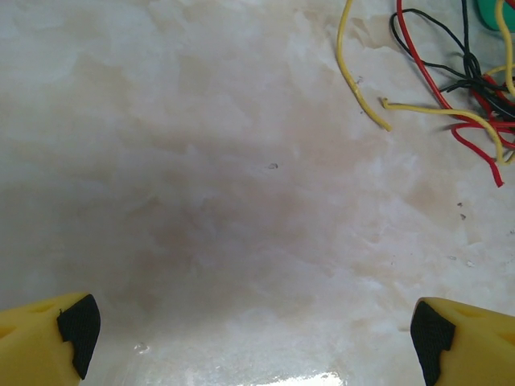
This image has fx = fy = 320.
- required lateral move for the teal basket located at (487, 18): right
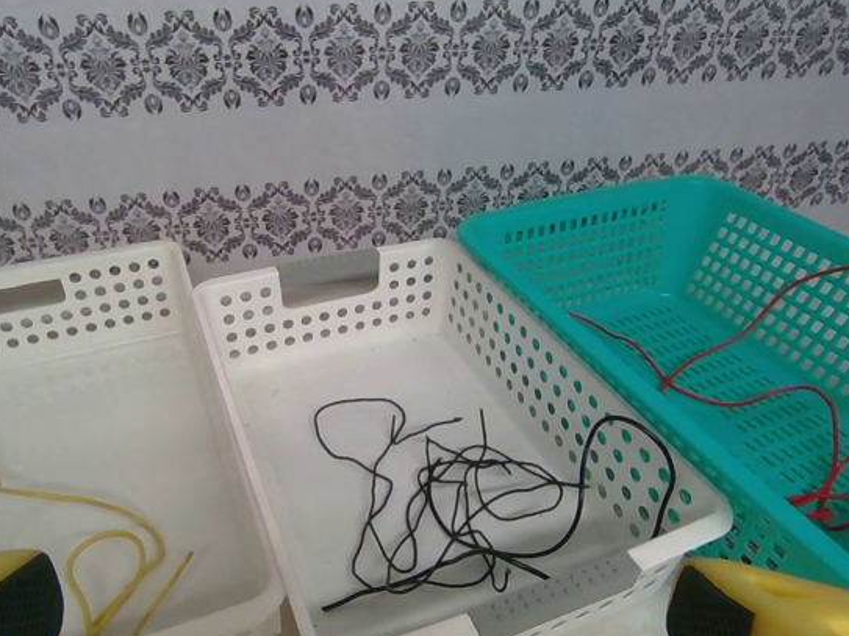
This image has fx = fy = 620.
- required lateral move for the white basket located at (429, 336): right
